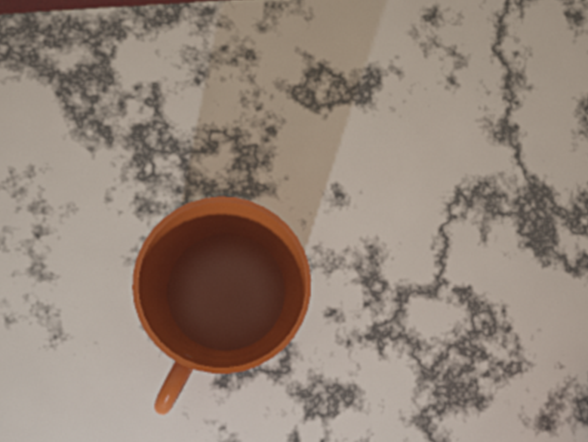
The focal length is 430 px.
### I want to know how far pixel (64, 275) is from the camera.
Maybe 29.8 centimeters.

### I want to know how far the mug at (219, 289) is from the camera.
Maybe 30.8 centimeters.

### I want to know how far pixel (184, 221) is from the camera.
Maybe 24.2 centimeters.

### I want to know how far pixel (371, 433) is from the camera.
Maybe 30.4 centimeters.

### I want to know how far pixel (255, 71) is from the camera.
Maybe 35.2 centimeters.

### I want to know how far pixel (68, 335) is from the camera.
Maybe 29.0 centimeters.

